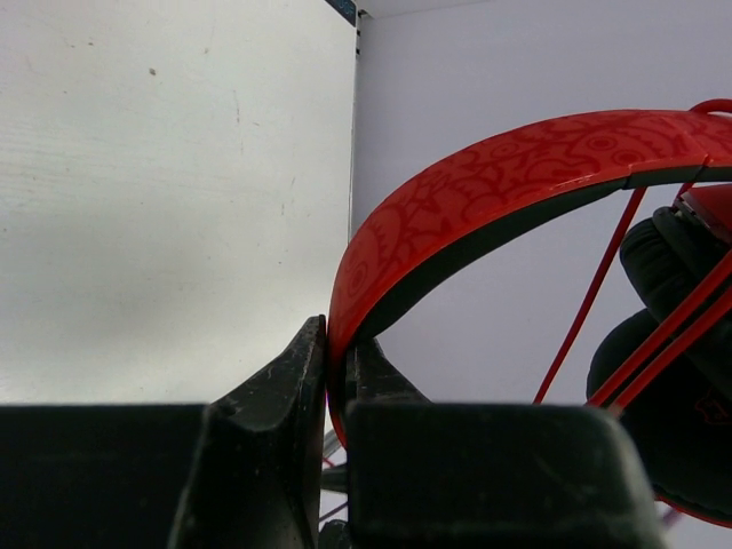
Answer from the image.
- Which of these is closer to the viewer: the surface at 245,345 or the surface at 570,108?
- the surface at 245,345
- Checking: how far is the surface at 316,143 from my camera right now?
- 63.7 cm
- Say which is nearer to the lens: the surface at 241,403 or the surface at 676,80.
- the surface at 241,403
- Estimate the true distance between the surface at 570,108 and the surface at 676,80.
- 13.3 cm
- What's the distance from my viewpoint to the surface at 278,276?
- 58.8 cm
